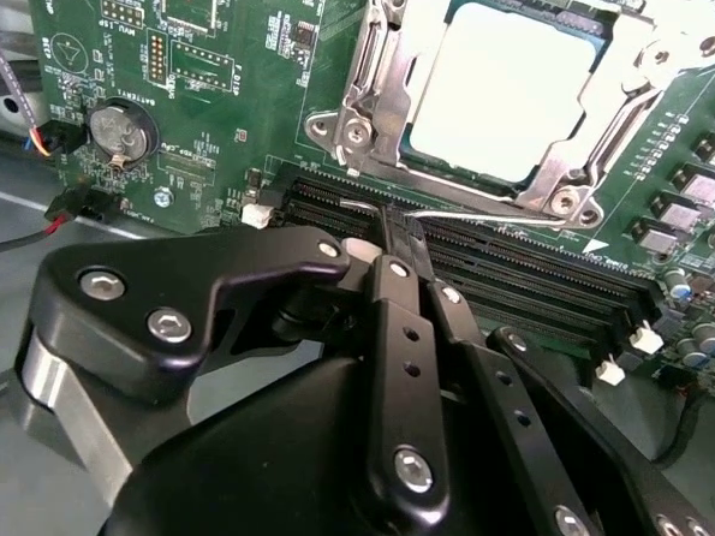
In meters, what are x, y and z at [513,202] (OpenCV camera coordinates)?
(0.050, -0.021, 0.153)

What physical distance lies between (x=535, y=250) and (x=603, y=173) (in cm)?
3.5

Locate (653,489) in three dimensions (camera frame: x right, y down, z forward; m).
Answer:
(0.051, 0.039, 0.082)

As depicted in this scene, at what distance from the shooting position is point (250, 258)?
0.10 m

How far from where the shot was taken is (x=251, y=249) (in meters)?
0.10

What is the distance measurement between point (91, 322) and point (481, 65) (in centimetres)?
11.2

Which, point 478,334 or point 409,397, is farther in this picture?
point 478,334

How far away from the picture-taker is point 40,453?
12.2 cm

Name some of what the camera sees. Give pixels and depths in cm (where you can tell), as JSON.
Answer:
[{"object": "shut cpu cover", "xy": [373, 97], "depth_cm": 14.1}, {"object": "thin wire lever", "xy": [486, 215]}]

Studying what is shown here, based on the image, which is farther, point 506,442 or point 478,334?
point 478,334

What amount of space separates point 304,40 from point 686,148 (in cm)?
11.7

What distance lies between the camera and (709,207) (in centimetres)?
15.0

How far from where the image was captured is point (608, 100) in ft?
0.42

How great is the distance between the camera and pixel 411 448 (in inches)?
2.65

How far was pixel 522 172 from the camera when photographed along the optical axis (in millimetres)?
145

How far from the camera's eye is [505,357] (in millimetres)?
105

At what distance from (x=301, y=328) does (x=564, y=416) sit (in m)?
0.06

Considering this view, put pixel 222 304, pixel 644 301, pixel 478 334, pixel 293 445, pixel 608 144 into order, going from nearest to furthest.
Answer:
pixel 293 445 < pixel 222 304 < pixel 478 334 < pixel 608 144 < pixel 644 301
